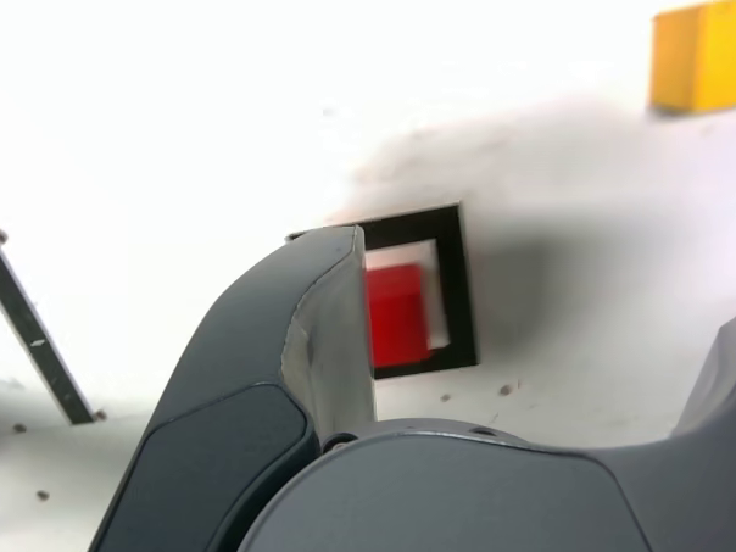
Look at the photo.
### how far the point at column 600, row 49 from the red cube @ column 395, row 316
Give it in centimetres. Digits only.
16.0

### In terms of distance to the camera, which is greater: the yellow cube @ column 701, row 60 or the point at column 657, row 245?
point at column 657, row 245

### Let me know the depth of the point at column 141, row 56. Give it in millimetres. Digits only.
230

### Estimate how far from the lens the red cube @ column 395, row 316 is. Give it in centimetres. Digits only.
23.7

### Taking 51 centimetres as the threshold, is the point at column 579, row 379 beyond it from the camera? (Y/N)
N.

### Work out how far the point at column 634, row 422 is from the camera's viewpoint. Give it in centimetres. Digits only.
31.6

